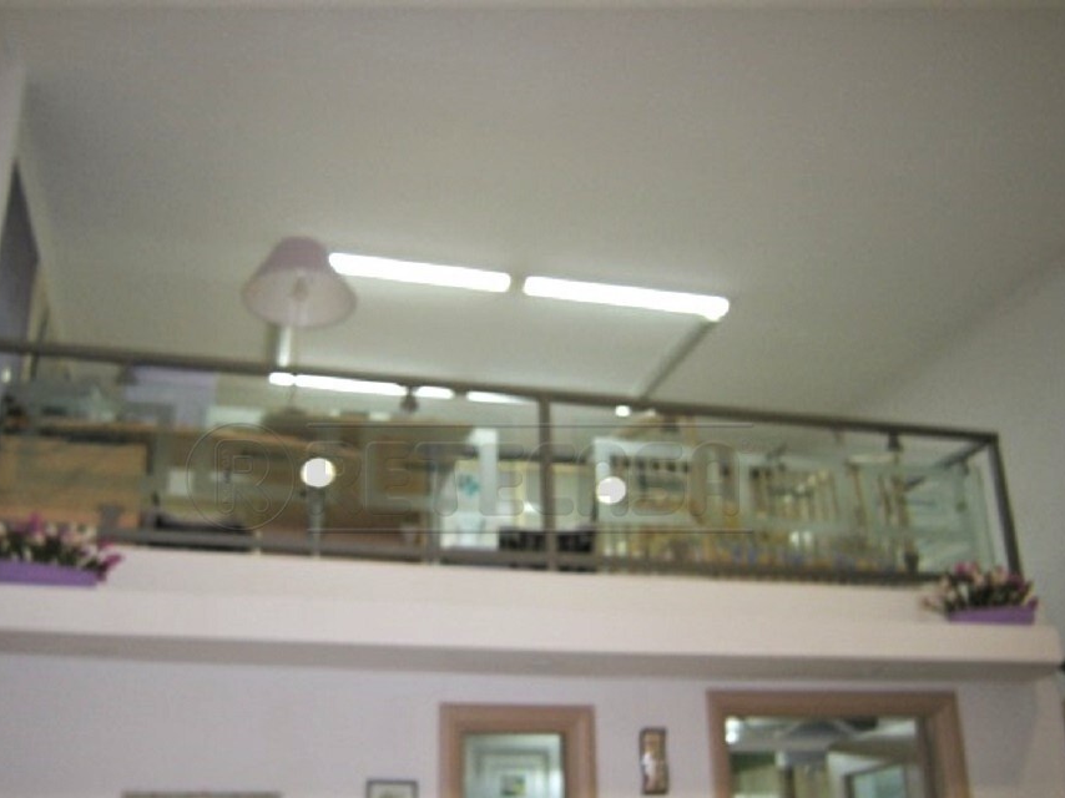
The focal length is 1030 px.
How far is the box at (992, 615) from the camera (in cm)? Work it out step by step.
Edges: (948, 614), (1036, 614)
Real size ~ 45.5 cm
Size in the image = 1036 - 948 = 88 px
Distance from the camera = focal length * real size / size in the image = 1030 * 45.5 / 88 = 532.6 cm
